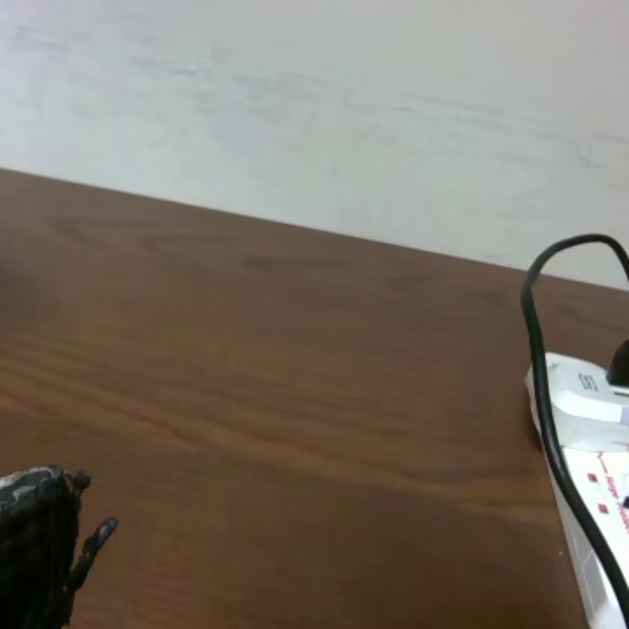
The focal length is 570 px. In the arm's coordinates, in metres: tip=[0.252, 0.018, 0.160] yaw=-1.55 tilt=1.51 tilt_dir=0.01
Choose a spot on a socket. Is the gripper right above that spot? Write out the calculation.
Socket: pixel (591, 481)
Going straight down, the gripper lands: below the image
Gap right in the image ≈ 0.149 m
Gap up in the image ≈ 0.162 m
Image right, in the arm's axes = (cos(yaw), sin(yaw)) = (cos(-1.55), sin(-1.55)) = (0.021, -1.000)
Image up, in the arm's axes = (-sin(yaw), cos(yaw)) = (1.000, 0.021)
Move = gap right × image right + gap up × image up = 0.149 × (0.021, -1.000) + 0.162 × (1.000, 0.021) = (0.165, -0.146) m
Target = tip + move = (0.252, 0.018) + (0.165, -0.146) = (0.417, -0.128) m
Distance to move = √(0.165² + (-0.146)²) = 0.220 m
Lined up (within 0.02 m)? 0.220 ≥ 0.02, so no
